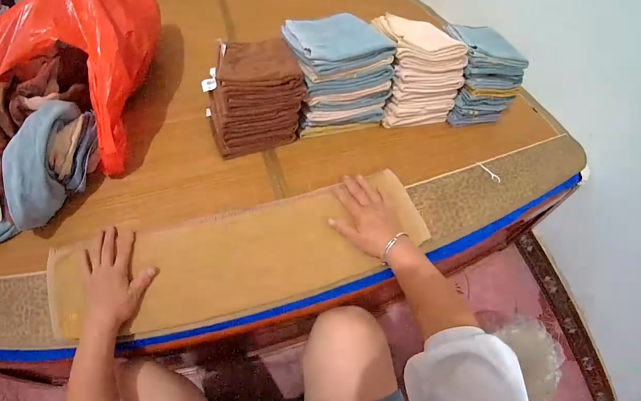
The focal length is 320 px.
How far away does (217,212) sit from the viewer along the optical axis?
50.6cm

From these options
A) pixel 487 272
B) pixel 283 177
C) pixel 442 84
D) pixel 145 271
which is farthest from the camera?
pixel 487 272

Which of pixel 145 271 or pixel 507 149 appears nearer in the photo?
pixel 145 271

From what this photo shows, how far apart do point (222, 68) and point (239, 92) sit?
6.3 cm

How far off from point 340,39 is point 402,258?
1.261 feet

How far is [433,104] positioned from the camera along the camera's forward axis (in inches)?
24.94

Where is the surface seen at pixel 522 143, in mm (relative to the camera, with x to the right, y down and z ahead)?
(515, -135, 683)

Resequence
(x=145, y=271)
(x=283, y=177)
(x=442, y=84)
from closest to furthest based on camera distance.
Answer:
(x=145, y=271) → (x=283, y=177) → (x=442, y=84)

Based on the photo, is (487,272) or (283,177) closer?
(283,177)

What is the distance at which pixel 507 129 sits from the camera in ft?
2.326

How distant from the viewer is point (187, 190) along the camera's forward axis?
1.683 ft

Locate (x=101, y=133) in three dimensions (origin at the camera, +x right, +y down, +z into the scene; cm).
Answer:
(-36.0, -9.8, 42.1)

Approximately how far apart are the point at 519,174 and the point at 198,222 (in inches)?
26.64

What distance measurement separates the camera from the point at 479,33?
2.015 feet

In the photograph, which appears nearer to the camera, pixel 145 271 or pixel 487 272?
pixel 145 271

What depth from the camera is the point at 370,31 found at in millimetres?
524

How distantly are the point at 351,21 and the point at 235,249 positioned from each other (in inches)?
18.50

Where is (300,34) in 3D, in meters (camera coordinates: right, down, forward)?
(-0.040, -0.305, 0.530)

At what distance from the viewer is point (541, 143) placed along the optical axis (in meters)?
0.678

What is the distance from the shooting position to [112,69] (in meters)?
0.404

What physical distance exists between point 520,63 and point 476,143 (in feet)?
0.724

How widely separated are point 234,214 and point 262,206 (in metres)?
0.048

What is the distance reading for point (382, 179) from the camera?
1.862 ft
